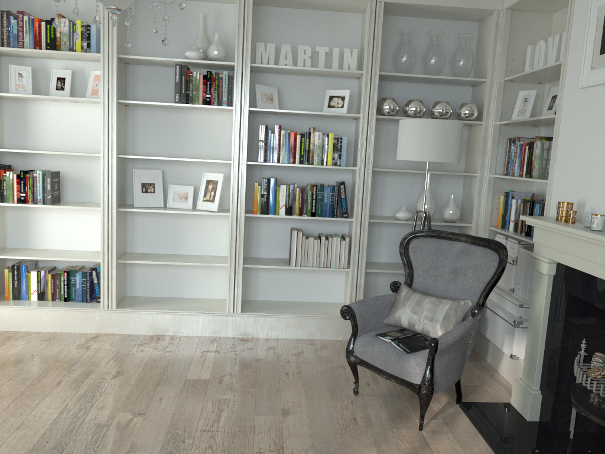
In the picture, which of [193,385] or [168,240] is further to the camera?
[168,240]

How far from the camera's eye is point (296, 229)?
170 inches

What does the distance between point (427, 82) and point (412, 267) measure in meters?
1.70

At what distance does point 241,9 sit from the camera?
3.85 meters

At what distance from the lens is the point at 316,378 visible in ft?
11.5

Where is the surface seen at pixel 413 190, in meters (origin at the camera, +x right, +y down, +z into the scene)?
(0.96, -0.31, 4.51)

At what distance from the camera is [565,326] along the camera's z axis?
280 centimetres

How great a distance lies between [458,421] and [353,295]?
1412 millimetres

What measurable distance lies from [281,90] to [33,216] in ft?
7.51

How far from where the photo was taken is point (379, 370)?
3070 mm

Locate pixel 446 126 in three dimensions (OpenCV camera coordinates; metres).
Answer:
(0.93, -0.65, 3.37)

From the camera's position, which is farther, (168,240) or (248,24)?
(168,240)

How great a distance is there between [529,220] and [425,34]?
6.79ft

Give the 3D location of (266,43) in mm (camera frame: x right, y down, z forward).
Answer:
(-290, -1488, 4250)

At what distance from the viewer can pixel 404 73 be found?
417 cm

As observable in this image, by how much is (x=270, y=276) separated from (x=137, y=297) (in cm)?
114

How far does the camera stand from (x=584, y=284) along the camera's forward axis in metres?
2.64

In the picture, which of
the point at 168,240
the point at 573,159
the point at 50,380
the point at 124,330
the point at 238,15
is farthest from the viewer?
the point at 168,240

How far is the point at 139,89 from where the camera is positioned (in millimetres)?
4234

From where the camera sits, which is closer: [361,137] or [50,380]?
[50,380]

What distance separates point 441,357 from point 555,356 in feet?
2.07

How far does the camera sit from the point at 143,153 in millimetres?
4306

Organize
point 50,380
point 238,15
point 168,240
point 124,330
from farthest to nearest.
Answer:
point 168,240
point 124,330
point 238,15
point 50,380
